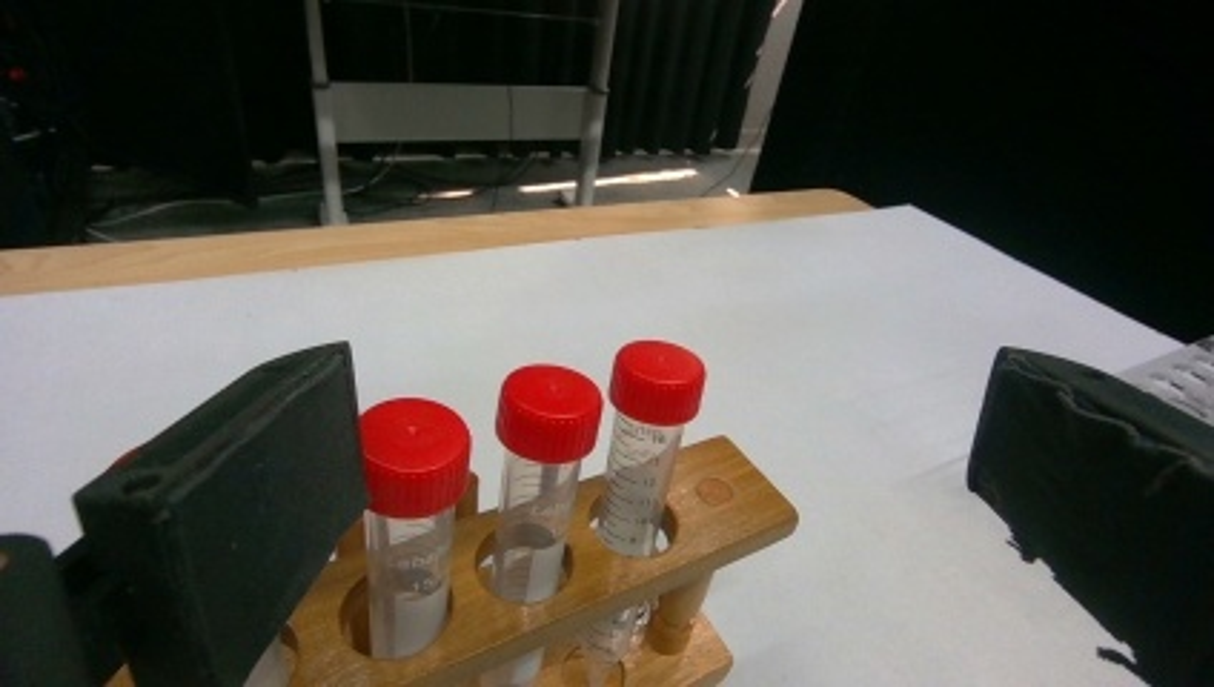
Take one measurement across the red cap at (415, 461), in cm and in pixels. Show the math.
True size: about 2.2 cm
Endpoints: (415, 399), (415, 516)
Size in pixels = 516 - 399 = 117 px
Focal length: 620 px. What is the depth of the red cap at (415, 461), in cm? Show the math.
Distance from the camera = focal length * true size / size in pixels = 620 * 2.2 / 117 = 11.7 cm
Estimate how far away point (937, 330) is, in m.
0.448
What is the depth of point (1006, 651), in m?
0.242
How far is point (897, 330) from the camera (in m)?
0.439
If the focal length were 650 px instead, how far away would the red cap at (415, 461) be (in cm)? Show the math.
Distance from the camera = focal length * true size / size in pixels = 650 * 2.2 / 117 = 12.2 cm
